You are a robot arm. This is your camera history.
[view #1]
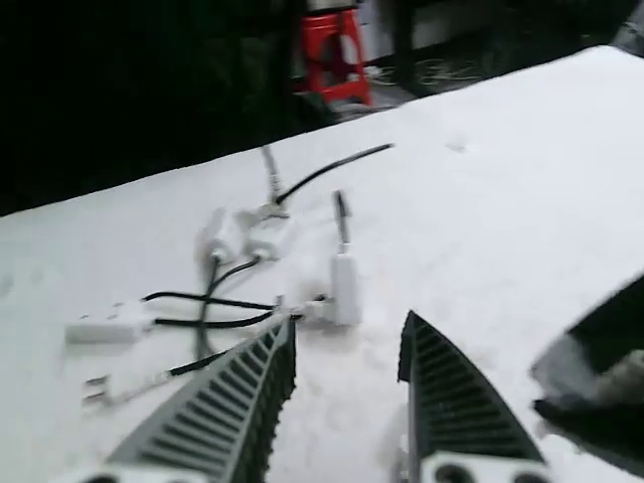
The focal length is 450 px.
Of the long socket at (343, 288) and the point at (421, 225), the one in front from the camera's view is the long socket at (343, 288).
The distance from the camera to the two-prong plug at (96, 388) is thirty-one centimetres.
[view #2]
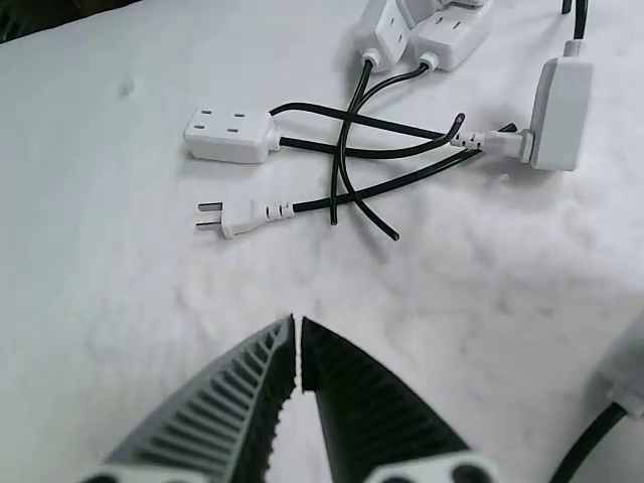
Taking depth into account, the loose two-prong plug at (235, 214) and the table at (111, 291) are eight centimetres apart.
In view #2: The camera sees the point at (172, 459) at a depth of eight centimetres.
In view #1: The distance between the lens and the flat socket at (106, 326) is thirty-two centimetres.
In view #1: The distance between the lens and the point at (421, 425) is nine centimetres.
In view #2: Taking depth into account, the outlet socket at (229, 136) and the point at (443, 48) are thirteen centimetres apart.
